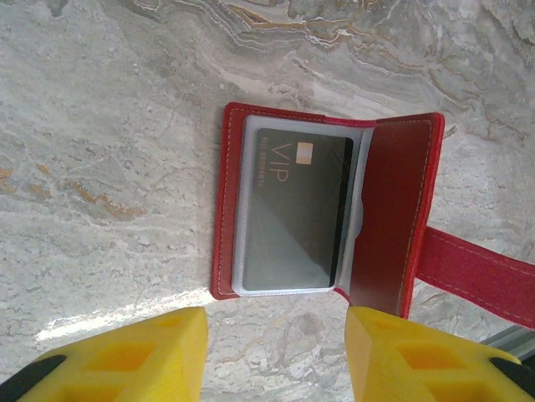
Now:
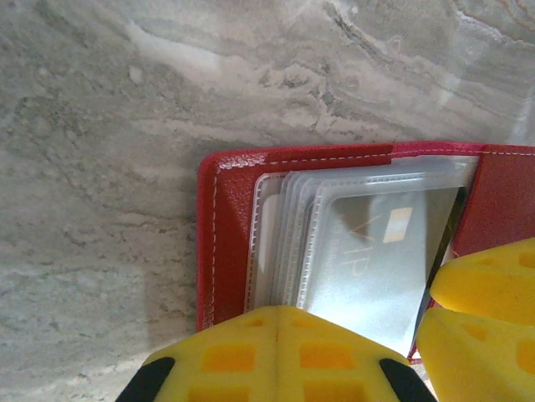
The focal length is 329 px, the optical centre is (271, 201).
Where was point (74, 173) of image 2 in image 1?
[198, 123]
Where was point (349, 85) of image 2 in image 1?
[309, 93]
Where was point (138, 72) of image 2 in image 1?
[223, 85]
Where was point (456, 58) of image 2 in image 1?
[363, 81]
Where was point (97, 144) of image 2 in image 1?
[207, 112]
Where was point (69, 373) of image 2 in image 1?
[186, 226]
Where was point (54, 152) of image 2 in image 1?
[192, 114]
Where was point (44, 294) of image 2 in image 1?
[182, 177]
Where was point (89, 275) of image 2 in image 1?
[199, 171]
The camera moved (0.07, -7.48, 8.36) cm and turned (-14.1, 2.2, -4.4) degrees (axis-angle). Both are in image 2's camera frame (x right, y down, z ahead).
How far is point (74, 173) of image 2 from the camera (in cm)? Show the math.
Match in image 1: (198, 123)
Lens distortion: small
Without the rotation = (198, 123) rotated by (14.1, -2.2, 4.4) degrees = (187, 22)
Disparity in y = 22 - 173 = -151 px
Pixels from centre = 22 - 201 = -179 px
Depth = (focal length · move down - pixels from centre · move ahead) / disparity = (329 · (-7.48) - (-179) · 8.36) / (-151) = (-2460.92 - (-1496.44)) / (-151) = -964.48 / (-151) = 6.4 cm
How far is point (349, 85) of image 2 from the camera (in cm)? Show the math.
Match in image 1: (309, 93)
Lens distortion: small
Without the rotation = (309, 93) rotated by (14.1, -2.2, 4.4) degrees = (313, -3)
Disparity in y = -3 - 85 = -88 px
Pixels from centre = -3 - 201 = -204 px
Depth = (focal length · move down - pixels from centre · move ahead) / disparity = (329 · (-7.48) - (-204) · 8.36) / (-88) = (-2460.92 - (-1705.44)) / (-88) = -755.48 / (-88) = 8.6 cm
